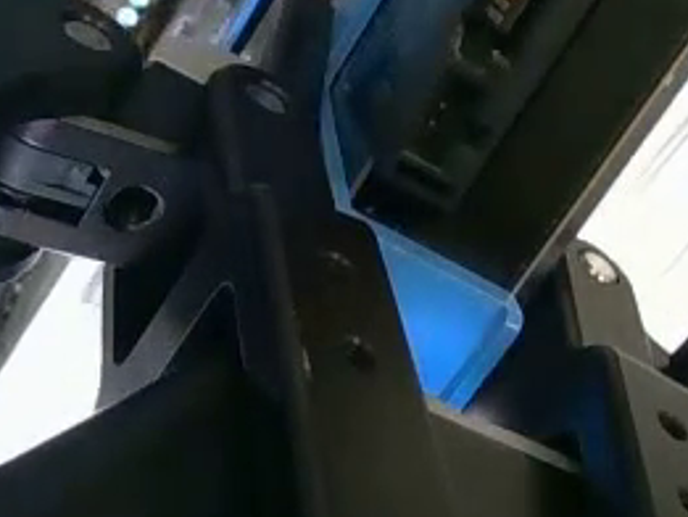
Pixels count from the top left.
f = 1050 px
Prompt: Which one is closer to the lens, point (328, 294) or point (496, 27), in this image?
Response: point (328, 294)

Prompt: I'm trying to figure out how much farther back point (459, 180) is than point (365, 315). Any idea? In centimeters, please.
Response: 2.8

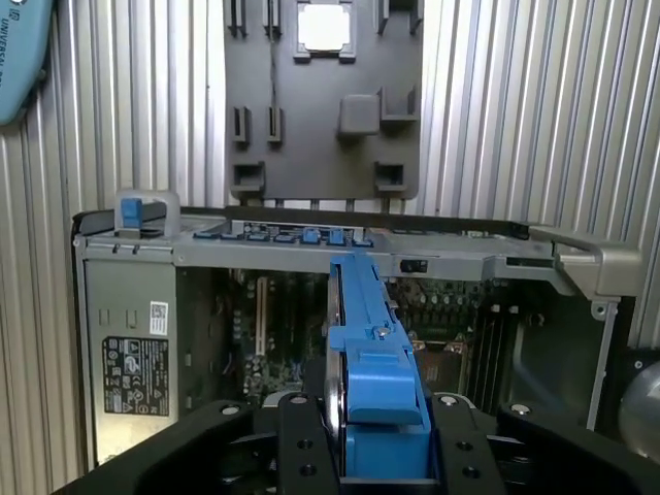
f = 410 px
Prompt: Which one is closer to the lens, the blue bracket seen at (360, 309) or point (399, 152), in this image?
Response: blue bracket seen at (360, 309)

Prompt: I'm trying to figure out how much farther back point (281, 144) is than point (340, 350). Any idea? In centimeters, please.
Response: 31.2

